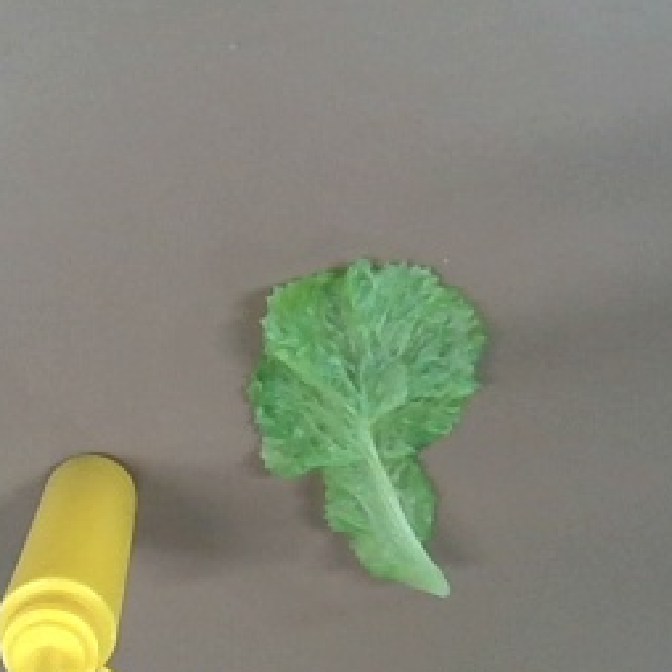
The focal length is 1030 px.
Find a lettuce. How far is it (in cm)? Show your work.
Location: (371, 392)
Edges: (340, 536), (382, 264)
Apparent size = √((382 − 340)² + (536 − 264)²) = 275 px
Physical size ≈ 13.8 cm
Distance from the camera = focal length × physical size ÷ apparent size = 1030 × 13.8 ÷ 275 = 51.7 cm
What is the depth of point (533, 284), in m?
0.503
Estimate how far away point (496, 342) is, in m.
0.511
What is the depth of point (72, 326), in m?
0.507
